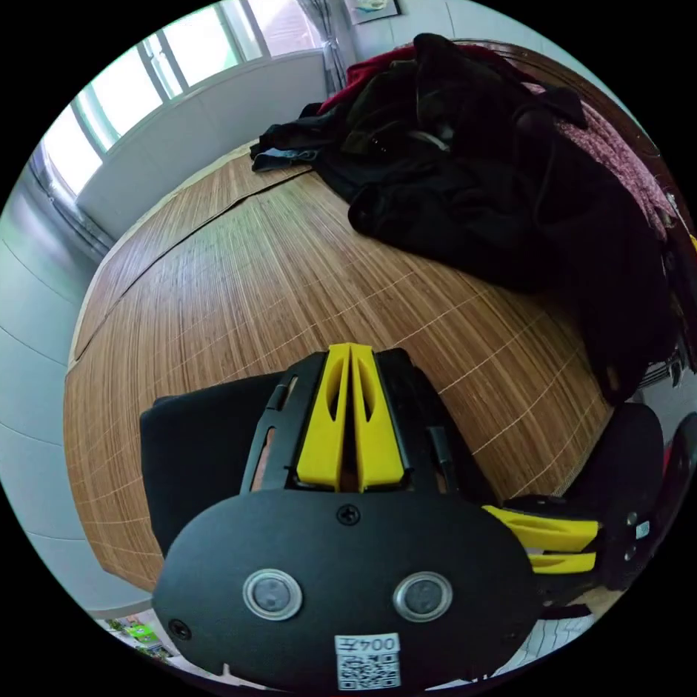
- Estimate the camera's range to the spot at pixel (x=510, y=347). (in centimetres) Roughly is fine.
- 20 cm or so.
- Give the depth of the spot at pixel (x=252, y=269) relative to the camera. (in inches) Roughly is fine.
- 12 in.
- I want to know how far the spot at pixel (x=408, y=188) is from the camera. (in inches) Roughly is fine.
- It's roughly 11 in from the lens.
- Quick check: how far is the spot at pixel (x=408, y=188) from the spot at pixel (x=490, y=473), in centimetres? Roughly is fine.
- About 41 cm apart.
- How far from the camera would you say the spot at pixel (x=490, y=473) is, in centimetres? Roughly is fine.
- It's roughly 16 cm from the lens.
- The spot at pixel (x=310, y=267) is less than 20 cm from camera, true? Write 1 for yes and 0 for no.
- 0
